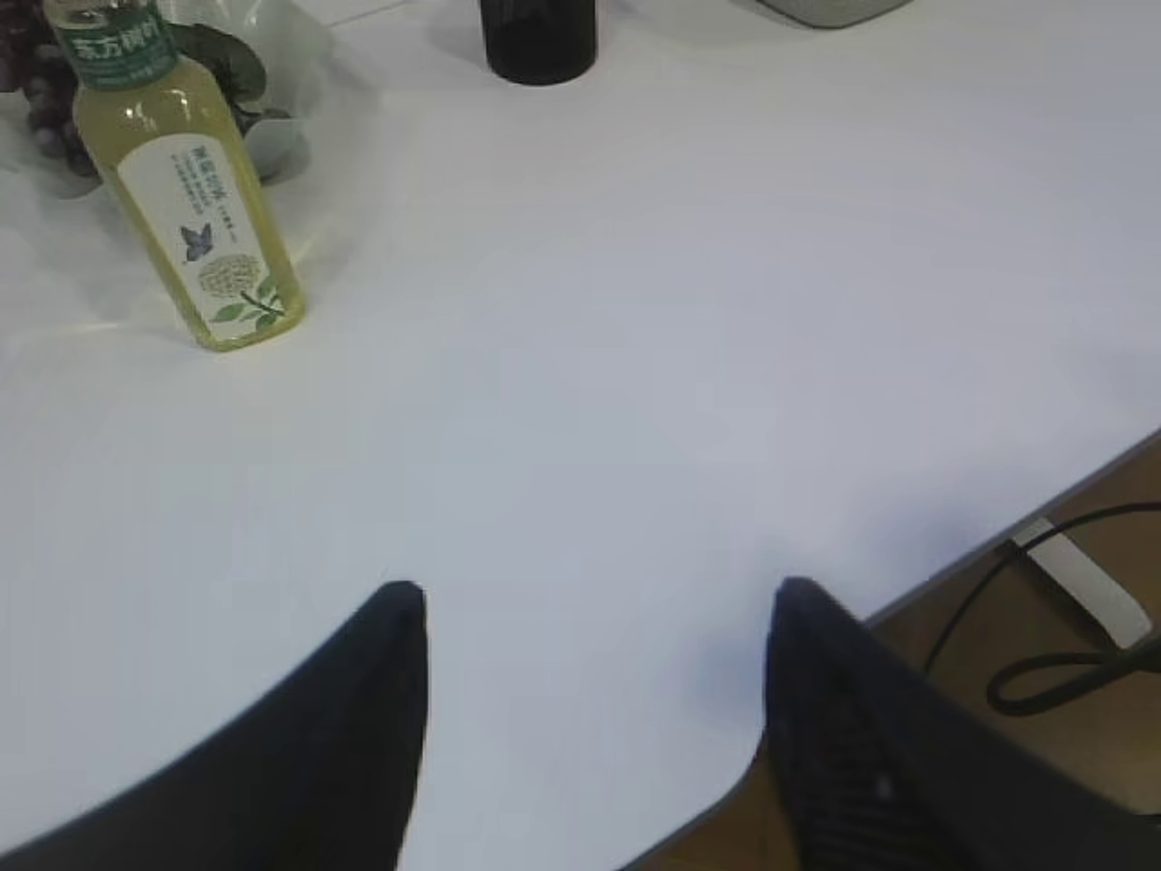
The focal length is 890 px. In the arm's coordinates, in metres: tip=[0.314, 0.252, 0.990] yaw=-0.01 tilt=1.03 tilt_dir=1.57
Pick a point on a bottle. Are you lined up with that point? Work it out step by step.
Bottle: pixel (151, 113)
Spot straight below the gripper: below the image
Error right in the image ~ -0.184 m
Error up in the image ~ 0.275 m
Image right, in the arm's axes = (cos(yaw), sin(yaw)) = (cos(-0.01), sin(-0.01)) = (1.000, -0.010)
Image up, in the arm's axes = (-sin(yaw), cos(yaw)) = (0.010, 1.000)
Move = error right * image right + error up * image up = -0.184 * (1.000, -0.010) + 0.275 * (0.010, 1.000) = (-0.181, 0.277) m
Target = tip + move = (0.314, 0.252) + (-0.181, 0.277) = (0.133, 0.529) m
Length of the move = sqrt((-0.181)**2 + 0.277**2) = 0.331 m
Lined up (within 0.02 m)? 0.331 >= 0.02, so no
